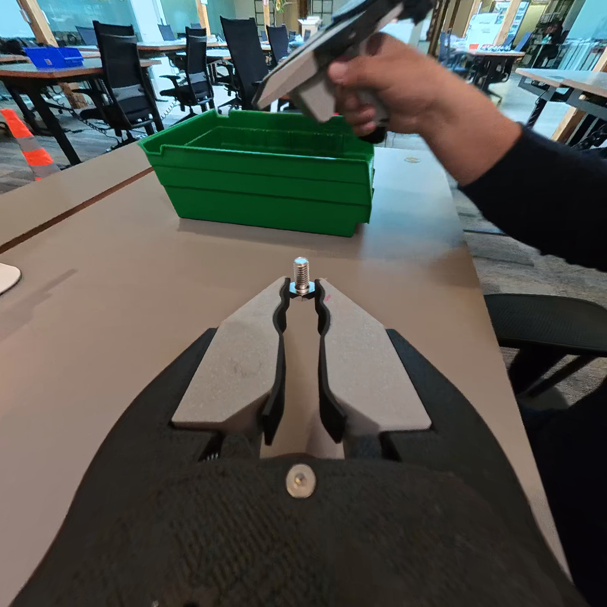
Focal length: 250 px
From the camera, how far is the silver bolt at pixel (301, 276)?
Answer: 0.127 meters, roughly.
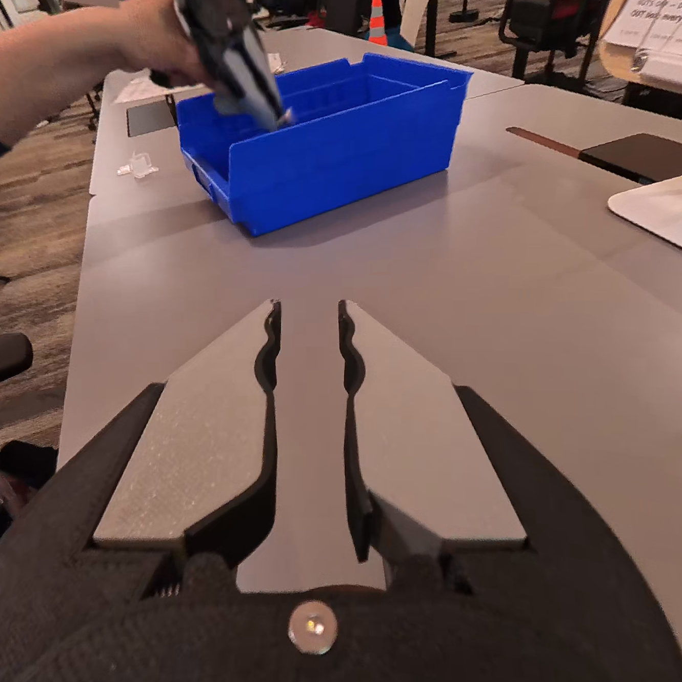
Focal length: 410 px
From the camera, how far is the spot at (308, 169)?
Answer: 0.420 meters, roughly.
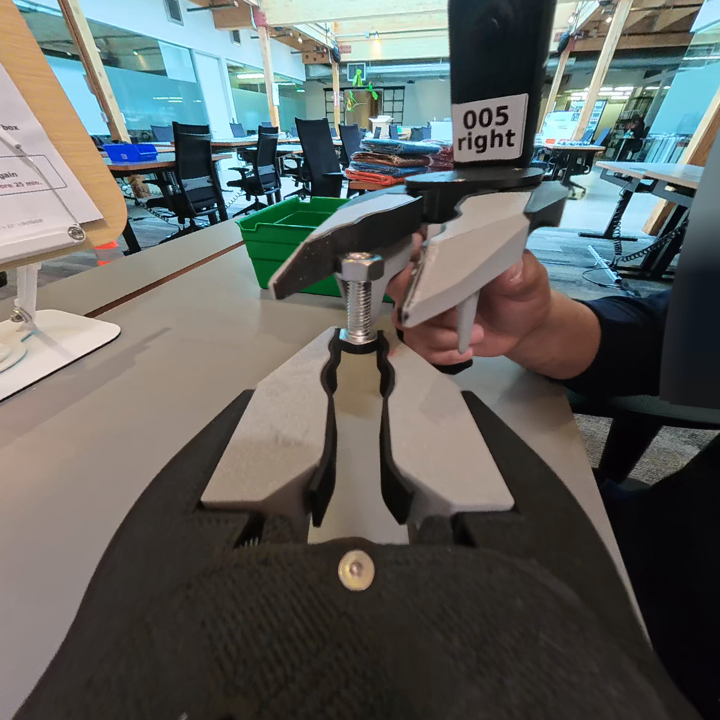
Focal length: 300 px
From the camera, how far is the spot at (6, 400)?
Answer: 0.284 meters, roughly.
